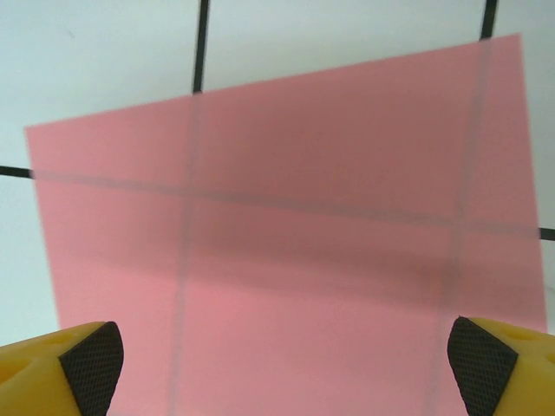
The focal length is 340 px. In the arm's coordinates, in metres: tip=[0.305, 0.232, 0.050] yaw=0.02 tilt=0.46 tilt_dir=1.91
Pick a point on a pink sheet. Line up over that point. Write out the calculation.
Pink sheet: pixel (284, 238)
Where the gripper would land: (299, 299)
Error right in the image ~ -0.005 m
Error up in the image ~ 0.023 m
Image right, in the arm's axes = (cos(yaw), sin(yaw)) = (cos(0.02), sin(0.02)) = (1.000, 0.020)
Image up, in the arm's axes = (-sin(yaw), cos(yaw)) = (-0.020, 1.000)
Move = error right * image right + error up * image up = -0.005 * (1.000, 0.020) + 0.023 * (-0.020, 1.000) = (-0.005, 0.023) m
New position = tip + move = (0.305, 0.232) + (-0.005, 0.023) = (0.300, 0.255) m
Length of the move = sqrt((-0.005)**2 + 0.023**2) = 0.024 m
Lined up to begin with (within 0.02 m)? 0.024 >= 0.02, so no
